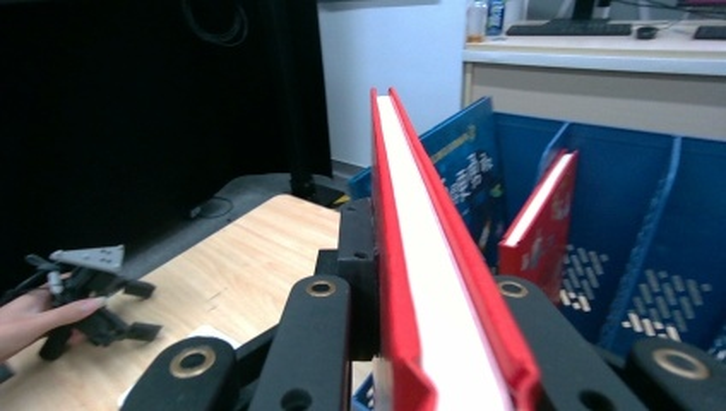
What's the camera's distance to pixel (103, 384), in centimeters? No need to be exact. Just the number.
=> 46
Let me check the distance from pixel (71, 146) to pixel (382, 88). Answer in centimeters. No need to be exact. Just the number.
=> 125
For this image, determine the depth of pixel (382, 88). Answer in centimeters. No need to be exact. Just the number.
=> 175
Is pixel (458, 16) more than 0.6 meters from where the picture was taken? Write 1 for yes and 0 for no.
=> 1
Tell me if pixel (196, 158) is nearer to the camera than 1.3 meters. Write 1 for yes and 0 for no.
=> 0
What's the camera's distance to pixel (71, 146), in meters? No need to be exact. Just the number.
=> 1.26
